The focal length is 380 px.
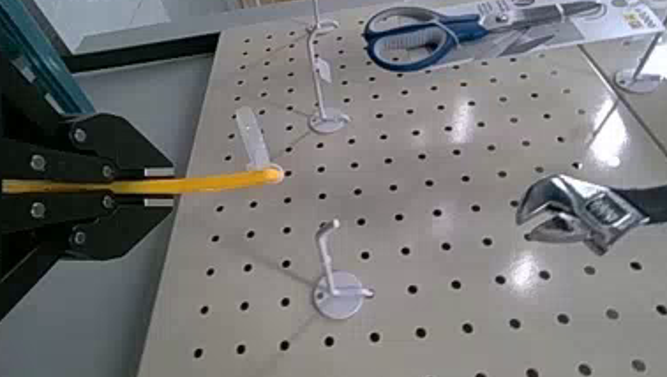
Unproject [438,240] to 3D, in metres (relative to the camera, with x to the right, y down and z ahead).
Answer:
(0.075, 0.038, 0.276)

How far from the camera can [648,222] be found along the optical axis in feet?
0.583

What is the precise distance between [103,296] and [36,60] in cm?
20.0

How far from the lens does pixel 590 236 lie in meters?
0.176

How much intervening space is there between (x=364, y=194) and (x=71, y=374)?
258 millimetres

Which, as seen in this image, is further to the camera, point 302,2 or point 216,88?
point 302,2

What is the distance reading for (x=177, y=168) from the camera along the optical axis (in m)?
0.394

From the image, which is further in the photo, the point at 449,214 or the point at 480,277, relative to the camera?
the point at 449,214

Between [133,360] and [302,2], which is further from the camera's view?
[302,2]

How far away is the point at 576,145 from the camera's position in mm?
313

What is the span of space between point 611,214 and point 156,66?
54.4 cm

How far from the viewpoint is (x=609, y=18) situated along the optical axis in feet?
0.936

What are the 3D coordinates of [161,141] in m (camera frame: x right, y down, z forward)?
(-0.193, -0.053, 0.424)

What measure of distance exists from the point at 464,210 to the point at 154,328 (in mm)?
239

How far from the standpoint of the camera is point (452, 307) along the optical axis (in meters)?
0.246

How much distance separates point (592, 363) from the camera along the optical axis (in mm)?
218

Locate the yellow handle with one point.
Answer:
[164, 184]

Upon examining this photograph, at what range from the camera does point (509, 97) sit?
1.169 feet
